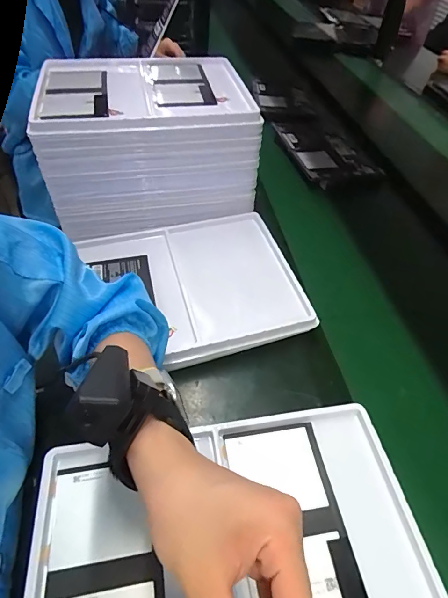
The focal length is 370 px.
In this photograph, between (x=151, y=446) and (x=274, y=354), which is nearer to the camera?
(x=151, y=446)

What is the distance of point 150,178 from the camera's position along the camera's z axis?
1.884ft

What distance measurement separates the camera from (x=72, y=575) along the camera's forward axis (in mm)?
297

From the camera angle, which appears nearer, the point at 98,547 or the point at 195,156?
the point at 98,547

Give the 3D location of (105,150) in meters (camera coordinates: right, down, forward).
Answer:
(-0.168, -0.211, 0.530)

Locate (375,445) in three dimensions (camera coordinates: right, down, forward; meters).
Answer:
(0.150, 0.145, 0.369)

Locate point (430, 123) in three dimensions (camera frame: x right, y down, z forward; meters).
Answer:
(0.595, -0.505, 1.072)

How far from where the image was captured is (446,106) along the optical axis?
1085 millimetres

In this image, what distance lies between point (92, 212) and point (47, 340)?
0.286 m

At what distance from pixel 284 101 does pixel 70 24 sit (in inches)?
21.67

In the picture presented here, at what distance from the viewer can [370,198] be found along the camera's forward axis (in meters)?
0.767

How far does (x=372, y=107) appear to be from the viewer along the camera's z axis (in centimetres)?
119.0

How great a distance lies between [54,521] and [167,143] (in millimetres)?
474

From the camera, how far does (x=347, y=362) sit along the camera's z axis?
20.08 inches

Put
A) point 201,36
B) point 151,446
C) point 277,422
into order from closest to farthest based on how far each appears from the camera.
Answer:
point 151,446, point 277,422, point 201,36

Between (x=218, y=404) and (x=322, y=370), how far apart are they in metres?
0.151

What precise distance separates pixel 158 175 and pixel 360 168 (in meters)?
0.462

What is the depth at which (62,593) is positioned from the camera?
289mm

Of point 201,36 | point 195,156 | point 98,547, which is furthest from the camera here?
point 201,36

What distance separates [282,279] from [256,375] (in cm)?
14.7

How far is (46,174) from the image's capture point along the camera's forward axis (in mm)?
525

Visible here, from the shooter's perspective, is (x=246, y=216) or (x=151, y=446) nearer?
(x=151, y=446)

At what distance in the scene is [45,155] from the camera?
51.0cm
